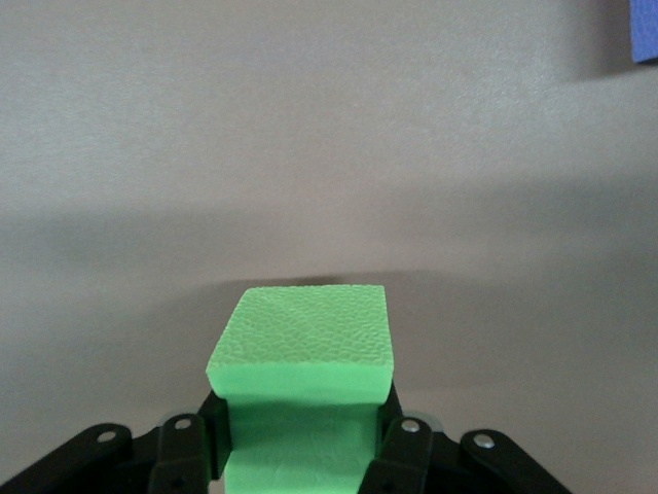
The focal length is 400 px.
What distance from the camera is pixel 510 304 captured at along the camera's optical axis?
0.23 meters

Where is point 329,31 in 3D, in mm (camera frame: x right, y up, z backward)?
(-1, 106, -192)

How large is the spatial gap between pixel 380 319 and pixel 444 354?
0.338 ft

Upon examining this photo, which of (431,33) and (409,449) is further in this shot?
(431,33)

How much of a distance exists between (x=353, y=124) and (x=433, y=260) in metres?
0.08

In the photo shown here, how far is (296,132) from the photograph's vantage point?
20.1 centimetres

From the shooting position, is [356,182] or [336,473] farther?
[356,182]

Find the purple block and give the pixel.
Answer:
[647,31]

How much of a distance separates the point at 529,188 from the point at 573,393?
0.13m

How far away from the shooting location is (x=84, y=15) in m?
0.19

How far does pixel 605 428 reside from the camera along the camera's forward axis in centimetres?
24.5

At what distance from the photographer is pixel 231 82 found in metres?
0.20

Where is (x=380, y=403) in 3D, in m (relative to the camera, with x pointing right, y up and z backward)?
(0.016, -0.050, -0.129)

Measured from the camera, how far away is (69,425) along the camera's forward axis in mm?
231

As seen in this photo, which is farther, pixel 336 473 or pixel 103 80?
pixel 103 80

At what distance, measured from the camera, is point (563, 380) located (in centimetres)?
23.6

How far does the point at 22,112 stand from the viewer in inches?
7.69

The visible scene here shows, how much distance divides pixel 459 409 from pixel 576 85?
0.619 feet
